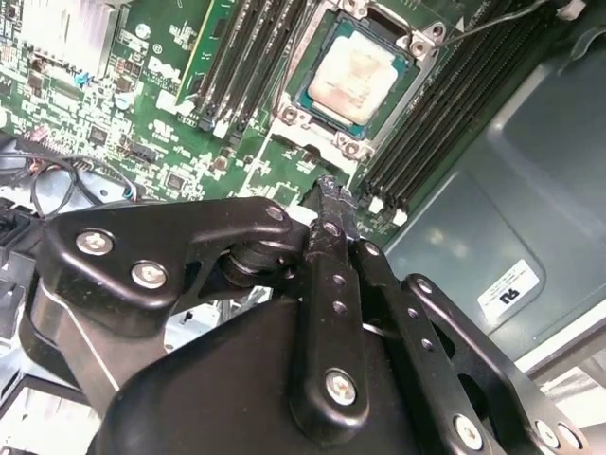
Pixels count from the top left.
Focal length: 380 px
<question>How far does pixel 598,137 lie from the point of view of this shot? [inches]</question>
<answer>6.6 in</answer>
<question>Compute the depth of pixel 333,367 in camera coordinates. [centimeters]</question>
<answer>6.5 cm</answer>
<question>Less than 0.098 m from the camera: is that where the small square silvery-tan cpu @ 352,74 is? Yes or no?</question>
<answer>no</answer>
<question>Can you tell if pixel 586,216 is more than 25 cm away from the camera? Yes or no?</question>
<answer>no</answer>
